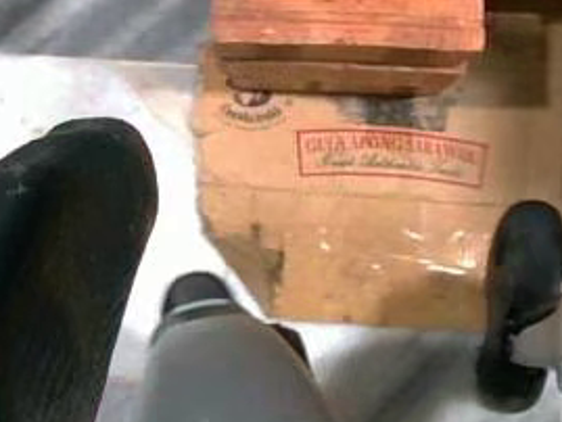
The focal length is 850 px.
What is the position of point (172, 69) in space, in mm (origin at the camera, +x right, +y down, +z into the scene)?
(-97, -127, 771)

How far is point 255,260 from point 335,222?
7.5 centimetres

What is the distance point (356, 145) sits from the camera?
75.9cm

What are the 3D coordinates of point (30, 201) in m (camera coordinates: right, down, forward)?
(-0.021, -0.001, 0.075)

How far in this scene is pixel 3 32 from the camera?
77.6 cm

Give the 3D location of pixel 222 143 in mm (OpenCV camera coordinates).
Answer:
(-50, -60, 760)

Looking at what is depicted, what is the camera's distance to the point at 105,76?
0.772m

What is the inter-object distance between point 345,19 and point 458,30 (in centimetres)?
8.2

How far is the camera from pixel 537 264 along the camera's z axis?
0.726 m

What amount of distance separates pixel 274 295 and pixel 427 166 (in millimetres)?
176

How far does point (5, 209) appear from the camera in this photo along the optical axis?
7.4cm

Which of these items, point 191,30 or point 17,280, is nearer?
point 17,280

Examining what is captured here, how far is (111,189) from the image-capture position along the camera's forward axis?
93mm

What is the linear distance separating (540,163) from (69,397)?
0.725m

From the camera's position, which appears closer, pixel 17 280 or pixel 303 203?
pixel 17 280

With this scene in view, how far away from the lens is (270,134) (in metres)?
0.759

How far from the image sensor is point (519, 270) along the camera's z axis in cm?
72.7

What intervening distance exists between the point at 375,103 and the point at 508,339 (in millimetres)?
235

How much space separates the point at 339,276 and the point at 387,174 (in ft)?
0.328

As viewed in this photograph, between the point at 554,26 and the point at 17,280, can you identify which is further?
the point at 554,26

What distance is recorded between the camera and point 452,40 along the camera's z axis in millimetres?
594
